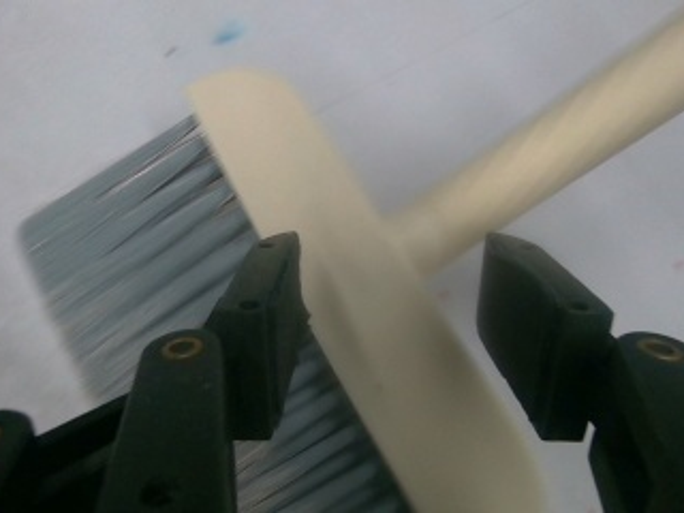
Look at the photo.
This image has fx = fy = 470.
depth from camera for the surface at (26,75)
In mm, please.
The camera is 165 millimeters from the surface at (26,75).
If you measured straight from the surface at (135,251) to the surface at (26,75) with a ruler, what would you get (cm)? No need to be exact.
It comes to 8 centimeters.
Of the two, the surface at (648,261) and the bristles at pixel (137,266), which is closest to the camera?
the bristles at pixel (137,266)
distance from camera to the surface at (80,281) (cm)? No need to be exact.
It's about 15 centimeters away.
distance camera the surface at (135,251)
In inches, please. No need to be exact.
Close to 6 inches.
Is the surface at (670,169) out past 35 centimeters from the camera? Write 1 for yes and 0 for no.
0
